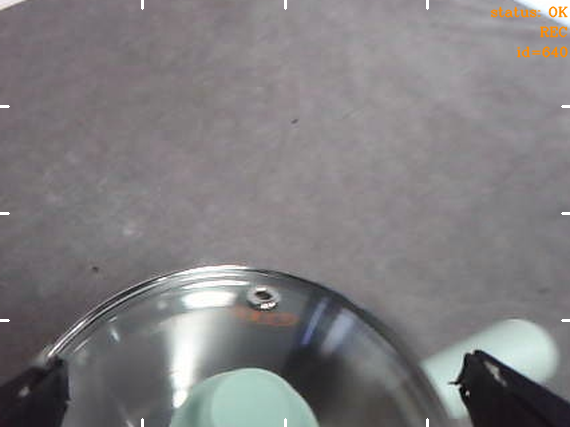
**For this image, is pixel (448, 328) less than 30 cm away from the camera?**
no

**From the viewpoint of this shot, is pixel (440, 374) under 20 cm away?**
no

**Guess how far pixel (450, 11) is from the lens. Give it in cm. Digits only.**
70.3

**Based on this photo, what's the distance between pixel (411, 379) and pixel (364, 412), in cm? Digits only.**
2.2

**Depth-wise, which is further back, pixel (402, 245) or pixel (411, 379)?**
pixel (402, 245)

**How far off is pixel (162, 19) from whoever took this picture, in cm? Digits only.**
61.0

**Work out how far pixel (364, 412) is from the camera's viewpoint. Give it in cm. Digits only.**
22.8

